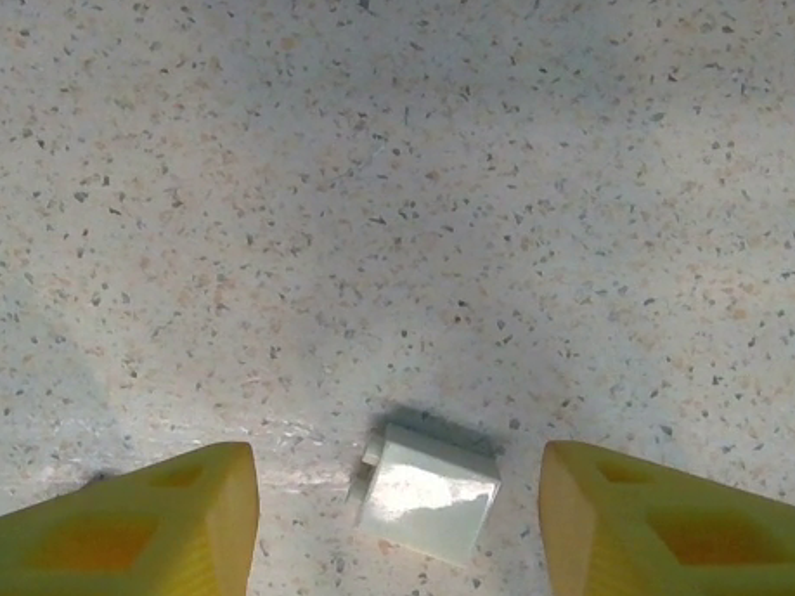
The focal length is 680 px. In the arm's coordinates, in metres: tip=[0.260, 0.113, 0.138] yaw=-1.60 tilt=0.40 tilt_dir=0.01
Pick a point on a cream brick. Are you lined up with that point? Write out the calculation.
Cream brick: pixel (428, 498)
Where the gripper would land: (401, 309)
Gap right in the picture ~ 0.008 m
Gap up in the picture ~ -0.057 m
Picture right, in the arm's axes = (cos(yaw), sin(yaw)) = (cos(-1.60), sin(-1.60)) = (-0.029, -1.000)
Picture up, in the arm's axes = (-sin(yaw), cos(yaw)) = (1.000, -0.029)
Move = gap right * picture right + gap up * picture up = 0.008 * (-0.029, -1.000) + (-0.057) * (1.000, -0.029) = (-0.057, -0.006) m
New position = tip + move = (0.260, 0.113) + (-0.057, -0.006) = (0.203, 0.107) m
Length of the move = sqrt((-0.057)**2 + (-0.006)**2) = 0.057 m
Lined up (within 0.02 m)? 0.057 >= 0.02, so no
